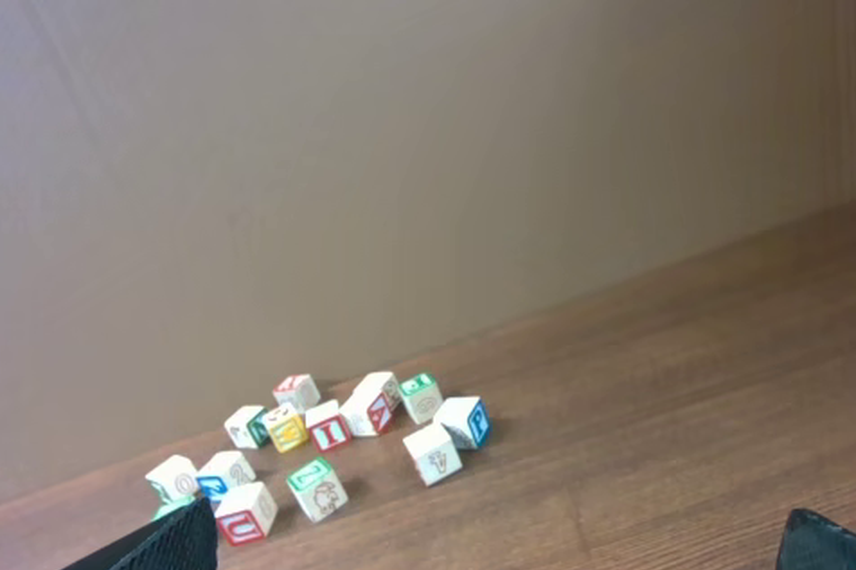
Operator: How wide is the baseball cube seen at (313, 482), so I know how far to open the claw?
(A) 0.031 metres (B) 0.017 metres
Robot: A
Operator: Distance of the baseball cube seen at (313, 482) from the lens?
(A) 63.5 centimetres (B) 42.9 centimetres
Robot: B
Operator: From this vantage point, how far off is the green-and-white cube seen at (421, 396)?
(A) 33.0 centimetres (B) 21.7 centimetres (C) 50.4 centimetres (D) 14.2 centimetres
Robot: C
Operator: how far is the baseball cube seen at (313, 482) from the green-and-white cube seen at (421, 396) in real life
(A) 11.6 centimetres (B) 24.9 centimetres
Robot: A
